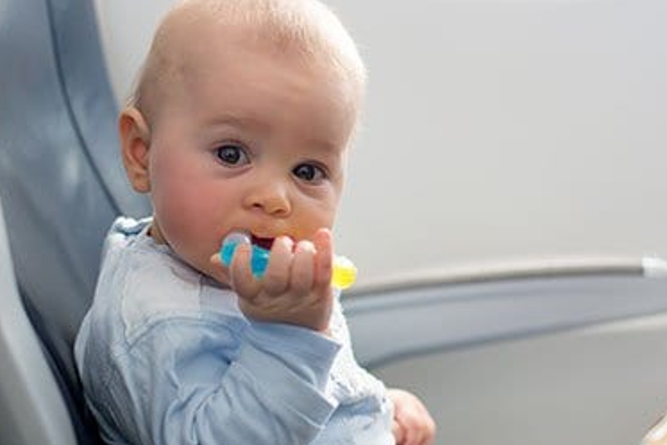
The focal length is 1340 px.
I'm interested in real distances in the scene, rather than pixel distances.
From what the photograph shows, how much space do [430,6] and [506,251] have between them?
304mm

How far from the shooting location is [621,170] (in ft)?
5.16

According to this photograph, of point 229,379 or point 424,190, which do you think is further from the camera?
point 424,190

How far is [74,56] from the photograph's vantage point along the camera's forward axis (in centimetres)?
133

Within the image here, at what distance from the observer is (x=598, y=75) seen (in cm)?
156

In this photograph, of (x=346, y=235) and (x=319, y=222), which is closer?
(x=319, y=222)

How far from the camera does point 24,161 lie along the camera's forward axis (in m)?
1.11

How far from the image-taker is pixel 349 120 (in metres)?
1.04

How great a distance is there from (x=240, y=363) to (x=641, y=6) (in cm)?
82

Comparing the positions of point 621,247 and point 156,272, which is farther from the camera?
point 621,247

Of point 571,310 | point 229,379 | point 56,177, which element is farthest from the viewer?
point 571,310

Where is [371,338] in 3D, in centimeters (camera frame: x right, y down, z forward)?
(4, 13, 148)

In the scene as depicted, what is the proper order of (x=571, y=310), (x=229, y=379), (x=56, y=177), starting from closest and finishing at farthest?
(x=229, y=379)
(x=56, y=177)
(x=571, y=310)

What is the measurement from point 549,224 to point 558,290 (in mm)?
155

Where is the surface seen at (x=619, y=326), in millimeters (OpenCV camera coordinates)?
(343, 124, 1594)

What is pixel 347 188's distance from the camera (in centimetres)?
159

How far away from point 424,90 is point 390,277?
0.74 ft

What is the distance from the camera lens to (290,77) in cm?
100

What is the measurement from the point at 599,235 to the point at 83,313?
0.71m

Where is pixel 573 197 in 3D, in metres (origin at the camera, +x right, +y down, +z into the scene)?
(0.29, -0.03, 1.59)

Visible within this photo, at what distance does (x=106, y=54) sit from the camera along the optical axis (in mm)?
1558

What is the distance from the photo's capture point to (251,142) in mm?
1003

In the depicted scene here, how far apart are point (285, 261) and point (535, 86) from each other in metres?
0.76
